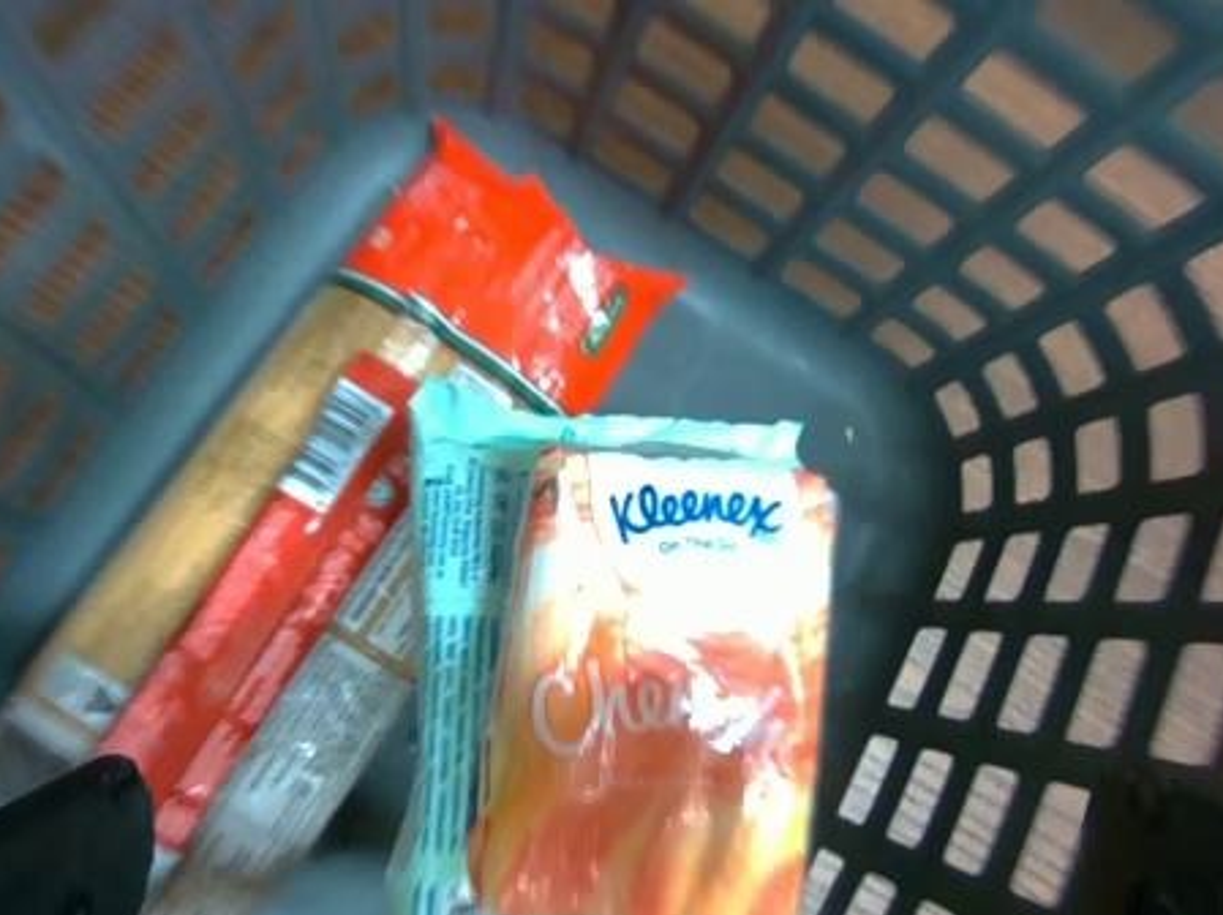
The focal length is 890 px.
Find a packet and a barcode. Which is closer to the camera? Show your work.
Packet: at (480, 445), depth ~ 16.6 cm
Barcode: at (355, 418), depth ~ 22.6 cm
Depths: 16.6 < 22.6
Closer to the camera: packet
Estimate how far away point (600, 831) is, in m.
0.13
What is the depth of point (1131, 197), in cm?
19.6
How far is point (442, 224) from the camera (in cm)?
24.8
